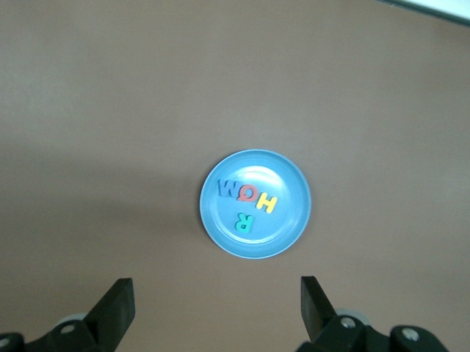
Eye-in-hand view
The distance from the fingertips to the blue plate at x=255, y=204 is 358 millimetres.
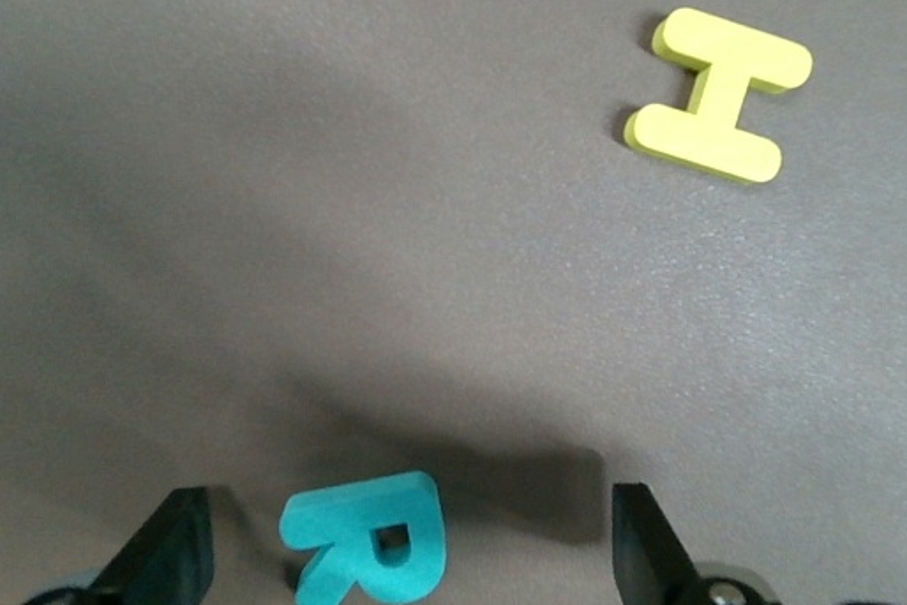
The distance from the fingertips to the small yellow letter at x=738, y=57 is 122 millimetres.
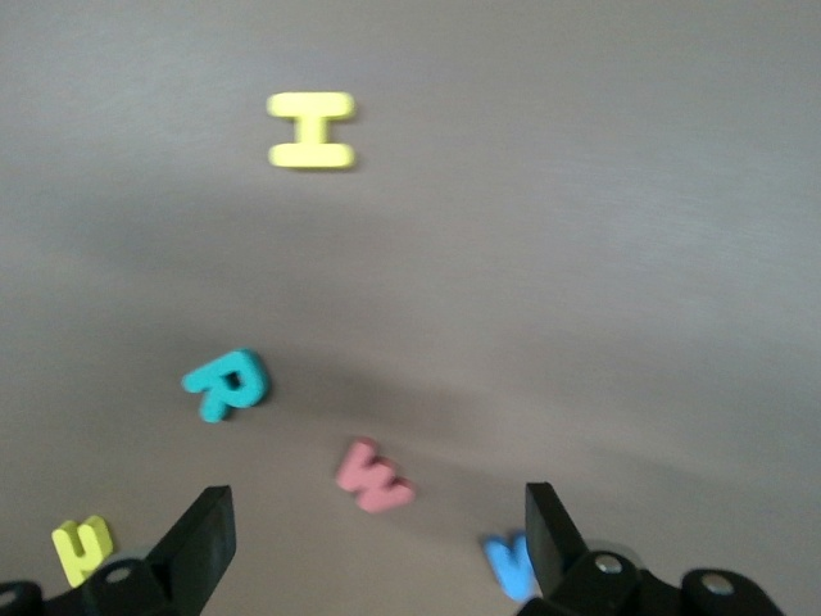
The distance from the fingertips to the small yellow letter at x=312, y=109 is 152 millimetres.
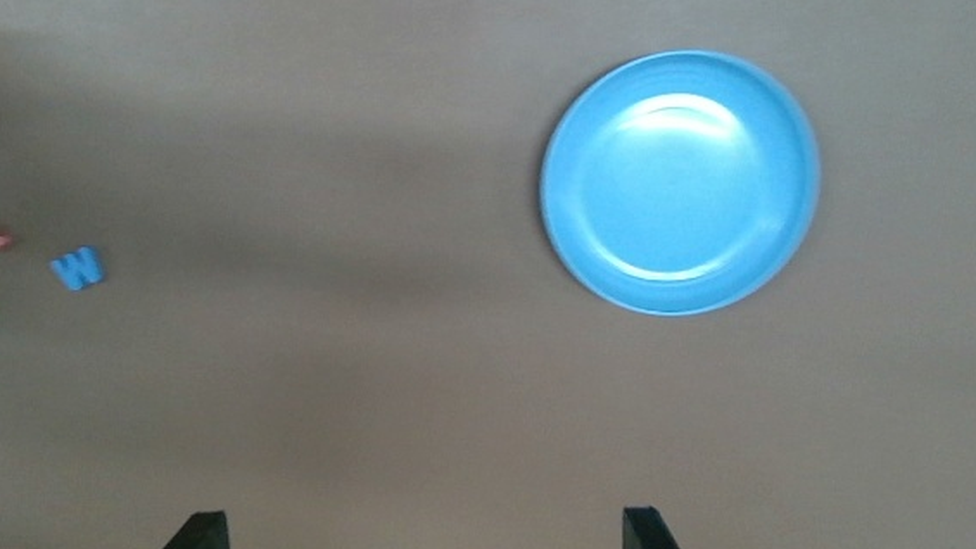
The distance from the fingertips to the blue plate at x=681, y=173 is 406 millimetres.
